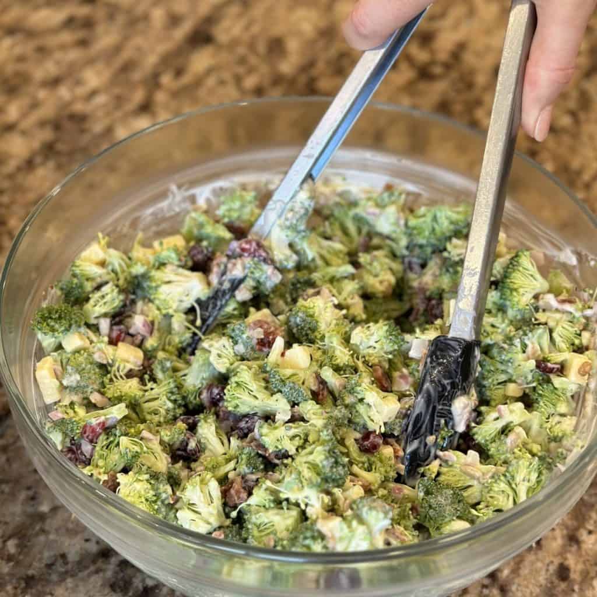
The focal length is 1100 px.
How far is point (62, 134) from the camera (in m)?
0.699
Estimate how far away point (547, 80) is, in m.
0.482
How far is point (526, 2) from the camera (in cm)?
48.4
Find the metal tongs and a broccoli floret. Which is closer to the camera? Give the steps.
Metal tongs: at (315, 156), depth ≈ 53.5 cm
Broccoli floret: at (313, 477), depth ≈ 44.2 cm
Comparison: 44.2 < 53.5
Closer: broccoli floret
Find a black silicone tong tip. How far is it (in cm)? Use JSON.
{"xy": [438, 399], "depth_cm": 47.2}
